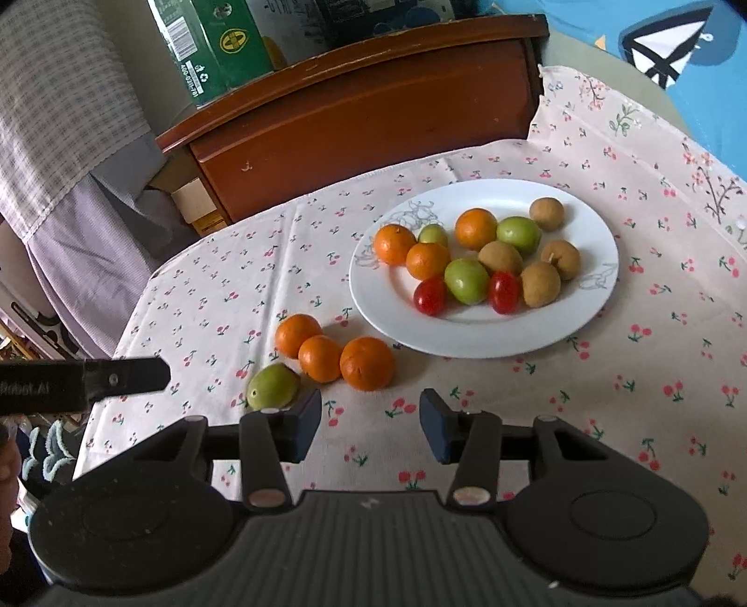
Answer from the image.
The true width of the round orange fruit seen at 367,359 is 33 mm.
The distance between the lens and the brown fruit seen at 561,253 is 197 mm.
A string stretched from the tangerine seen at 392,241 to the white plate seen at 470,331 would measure 96 mm.
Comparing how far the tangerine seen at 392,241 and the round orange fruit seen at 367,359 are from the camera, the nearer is the round orange fruit.
